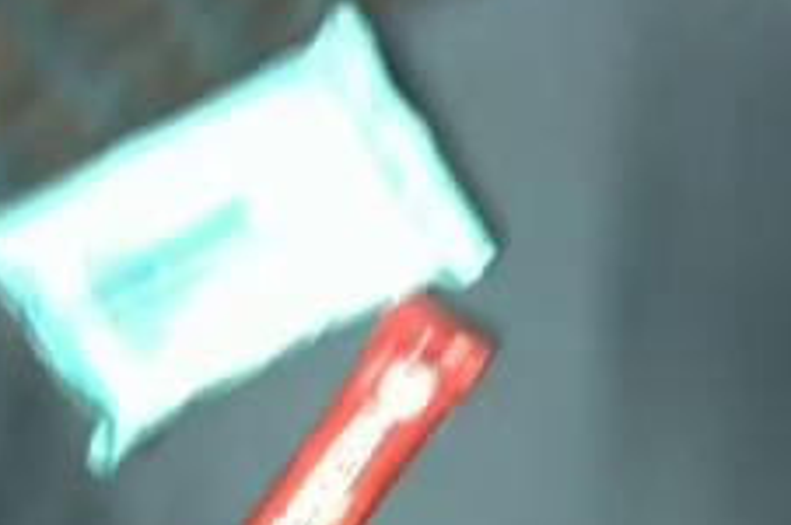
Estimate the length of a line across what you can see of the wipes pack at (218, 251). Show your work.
Real size ≈ 12.5 cm
Endpoints: (41, 352), (425, 134)
Size in pixels = √((425 − 41)² + (352 − 134)²) = 442 px
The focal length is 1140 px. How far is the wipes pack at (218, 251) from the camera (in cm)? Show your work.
Distance from the camera = focal length × real size / size in pixels = 1140 × 12.5 / 442 = 32.2 cm
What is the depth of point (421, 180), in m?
0.330
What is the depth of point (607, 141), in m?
0.340
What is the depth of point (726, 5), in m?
0.347
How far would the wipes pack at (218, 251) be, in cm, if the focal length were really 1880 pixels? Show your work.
Distance from the camera = focal length × real size / size in pixels = 1880 × 12.5 / 442 = 53.2 cm
